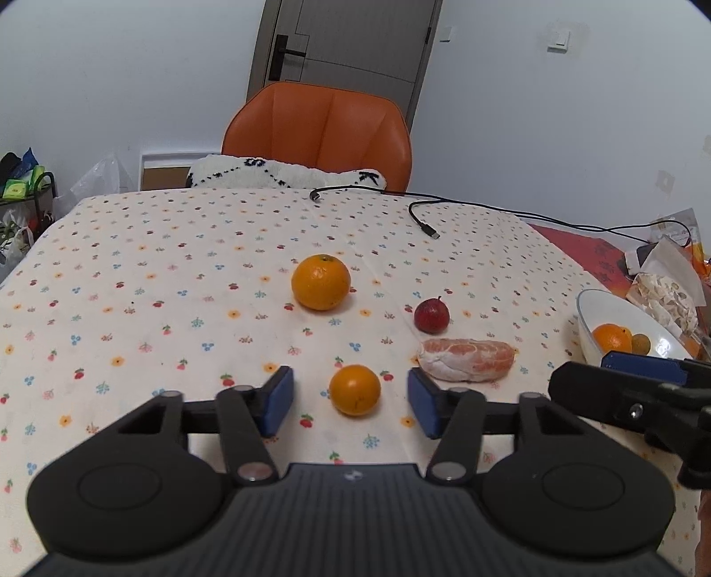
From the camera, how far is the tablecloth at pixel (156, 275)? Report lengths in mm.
217 mm.
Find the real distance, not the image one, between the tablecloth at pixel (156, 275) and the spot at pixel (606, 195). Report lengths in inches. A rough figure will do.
43 in
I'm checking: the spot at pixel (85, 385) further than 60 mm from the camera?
Yep
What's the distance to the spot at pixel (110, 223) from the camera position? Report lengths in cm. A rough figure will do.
I'd estimate 27 cm.
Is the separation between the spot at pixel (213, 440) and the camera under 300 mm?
Yep
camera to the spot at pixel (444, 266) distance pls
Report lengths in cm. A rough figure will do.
Maybe 32 cm.
